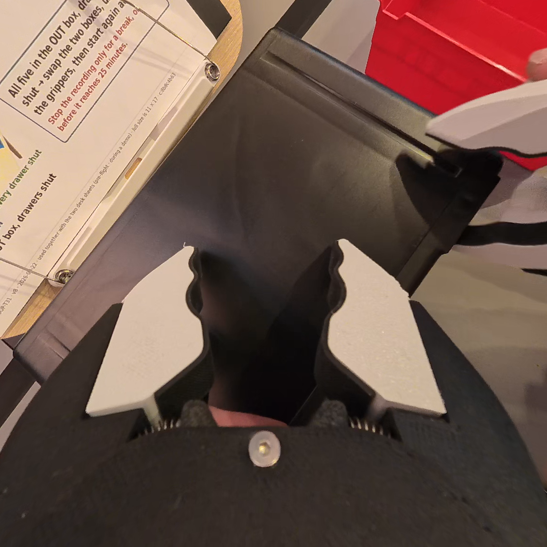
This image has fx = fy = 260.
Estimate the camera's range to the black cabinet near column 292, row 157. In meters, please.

0.15m

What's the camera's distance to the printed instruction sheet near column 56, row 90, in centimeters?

16cm

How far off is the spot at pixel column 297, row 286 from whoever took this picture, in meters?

0.14m

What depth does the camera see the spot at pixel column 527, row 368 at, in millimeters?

335mm

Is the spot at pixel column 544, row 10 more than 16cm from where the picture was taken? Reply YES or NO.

YES

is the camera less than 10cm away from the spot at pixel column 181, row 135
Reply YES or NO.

NO

